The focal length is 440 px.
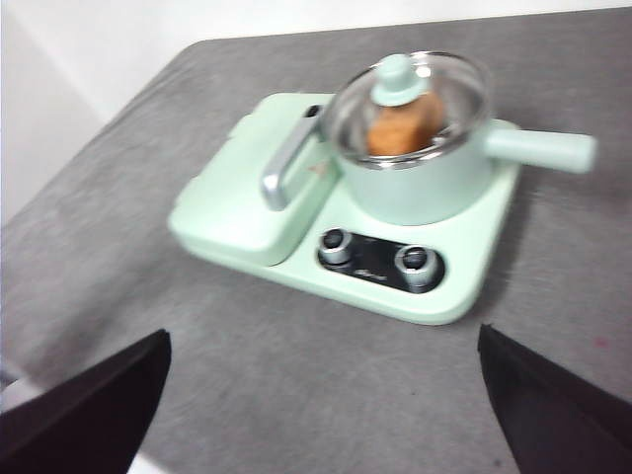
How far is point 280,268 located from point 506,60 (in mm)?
455

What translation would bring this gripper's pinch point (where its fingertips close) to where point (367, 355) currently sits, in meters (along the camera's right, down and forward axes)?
(0.041, 0.087, 0.306)

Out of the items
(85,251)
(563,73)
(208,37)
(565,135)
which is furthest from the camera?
(208,37)

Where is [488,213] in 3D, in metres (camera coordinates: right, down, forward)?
(0.155, -0.021, 0.421)

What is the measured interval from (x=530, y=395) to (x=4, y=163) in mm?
1575

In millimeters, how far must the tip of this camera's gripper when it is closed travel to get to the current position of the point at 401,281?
289

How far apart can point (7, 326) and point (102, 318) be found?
0.17 metres

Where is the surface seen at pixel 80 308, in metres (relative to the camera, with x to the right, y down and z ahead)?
(-0.327, 0.098, 0.601)

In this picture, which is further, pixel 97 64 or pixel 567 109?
pixel 97 64

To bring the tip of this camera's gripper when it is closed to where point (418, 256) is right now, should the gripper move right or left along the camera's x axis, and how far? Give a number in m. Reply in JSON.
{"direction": "right", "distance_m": 0.083}

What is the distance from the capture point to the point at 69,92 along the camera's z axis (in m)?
1.42

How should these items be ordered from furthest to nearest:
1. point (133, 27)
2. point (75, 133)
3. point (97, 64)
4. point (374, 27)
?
point (75, 133)
point (97, 64)
point (133, 27)
point (374, 27)

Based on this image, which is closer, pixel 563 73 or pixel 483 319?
pixel 483 319

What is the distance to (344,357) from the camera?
435mm

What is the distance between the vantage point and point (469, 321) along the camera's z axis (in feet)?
1.37

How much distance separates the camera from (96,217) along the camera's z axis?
72.7cm

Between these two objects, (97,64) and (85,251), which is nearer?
(85,251)

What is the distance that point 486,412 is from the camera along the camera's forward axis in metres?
0.37

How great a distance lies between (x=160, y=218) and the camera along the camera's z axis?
670 mm

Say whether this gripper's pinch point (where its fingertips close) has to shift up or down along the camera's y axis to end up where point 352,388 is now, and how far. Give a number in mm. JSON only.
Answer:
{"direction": "down", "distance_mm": 113}

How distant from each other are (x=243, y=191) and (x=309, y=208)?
0.08m

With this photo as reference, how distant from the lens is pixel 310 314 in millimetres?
479

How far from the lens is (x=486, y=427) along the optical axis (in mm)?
359

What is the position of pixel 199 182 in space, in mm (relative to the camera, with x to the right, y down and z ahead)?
(-152, -66, 548)

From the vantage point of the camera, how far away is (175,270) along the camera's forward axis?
0.59 meters

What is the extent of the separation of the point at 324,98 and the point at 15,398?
525mm

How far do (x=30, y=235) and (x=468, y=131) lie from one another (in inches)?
28.76
